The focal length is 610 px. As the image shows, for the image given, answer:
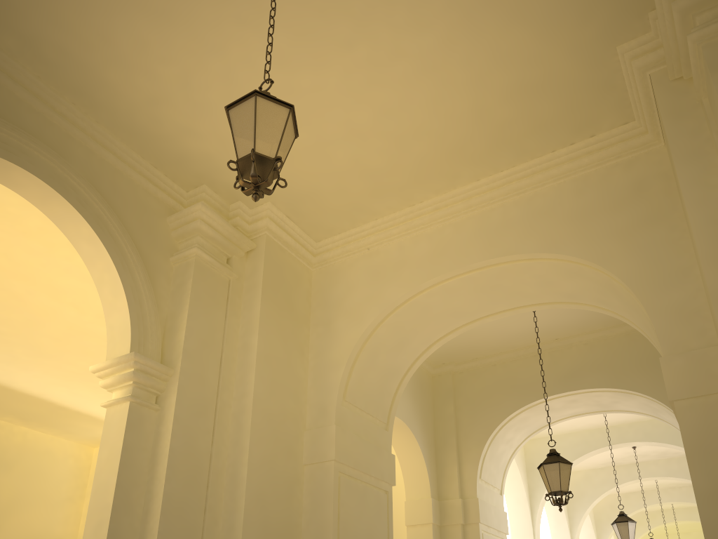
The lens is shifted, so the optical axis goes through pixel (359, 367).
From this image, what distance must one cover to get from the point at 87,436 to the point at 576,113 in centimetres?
1443

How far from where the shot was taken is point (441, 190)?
7.38m

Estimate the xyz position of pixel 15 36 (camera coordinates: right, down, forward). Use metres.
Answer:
(-3.11, -2.98, 5.54)

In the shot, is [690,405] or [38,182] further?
[38,182]

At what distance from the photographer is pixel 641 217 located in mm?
6187

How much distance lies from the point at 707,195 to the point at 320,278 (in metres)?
4.79

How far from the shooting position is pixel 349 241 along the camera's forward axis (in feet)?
26.6

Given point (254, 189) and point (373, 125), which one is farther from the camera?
point (373, 125)

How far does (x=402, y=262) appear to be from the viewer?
25.1 feet

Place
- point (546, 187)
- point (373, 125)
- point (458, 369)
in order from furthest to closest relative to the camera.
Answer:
point (458, 369) → point (546, 187) → point (373, 125)

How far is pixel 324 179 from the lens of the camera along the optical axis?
7213 mm

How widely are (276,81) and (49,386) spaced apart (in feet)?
32.3

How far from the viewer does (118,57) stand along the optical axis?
5.74 metres

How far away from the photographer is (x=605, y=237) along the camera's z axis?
6321mm

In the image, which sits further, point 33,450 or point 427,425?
point 33,450

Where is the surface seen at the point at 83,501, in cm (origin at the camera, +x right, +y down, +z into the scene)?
(-747, 362, 1662)

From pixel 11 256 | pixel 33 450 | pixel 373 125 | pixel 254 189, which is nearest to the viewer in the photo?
pixel 254 189

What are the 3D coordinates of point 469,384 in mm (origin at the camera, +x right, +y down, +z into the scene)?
(2101, 317, 11683)

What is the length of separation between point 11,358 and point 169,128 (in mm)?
7604

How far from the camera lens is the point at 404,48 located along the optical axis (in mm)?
5633

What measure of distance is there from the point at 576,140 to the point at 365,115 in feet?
7.58

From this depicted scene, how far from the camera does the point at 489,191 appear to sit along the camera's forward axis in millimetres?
7217

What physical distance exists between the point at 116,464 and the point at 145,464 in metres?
0.31
